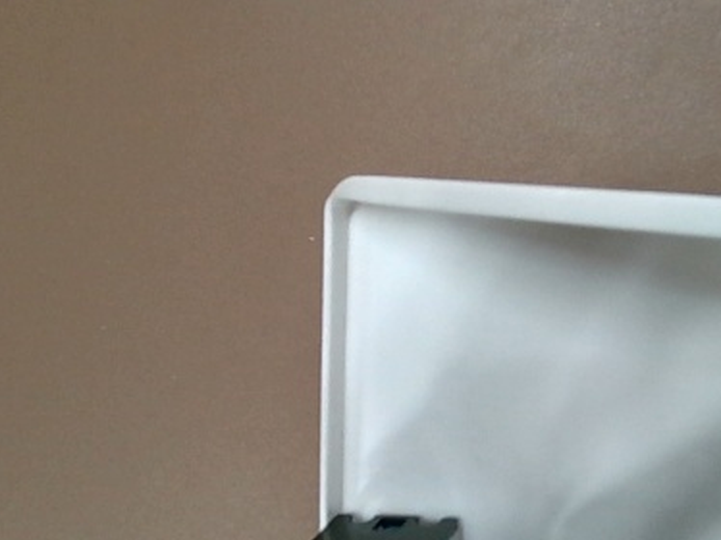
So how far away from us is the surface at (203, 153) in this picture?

I'd estimate 263 millimetres.

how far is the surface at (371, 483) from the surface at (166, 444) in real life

They're about 125 millimetres apart.

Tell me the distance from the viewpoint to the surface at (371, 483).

It's 183 millimetres away.

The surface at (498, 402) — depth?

About 178 millimetres.

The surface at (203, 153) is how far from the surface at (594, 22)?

133 millimetres or so.

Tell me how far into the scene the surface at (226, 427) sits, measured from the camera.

Maybe 273 millimetres.

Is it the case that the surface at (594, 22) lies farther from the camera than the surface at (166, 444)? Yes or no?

no

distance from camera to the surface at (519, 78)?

Around 222 millimetres.

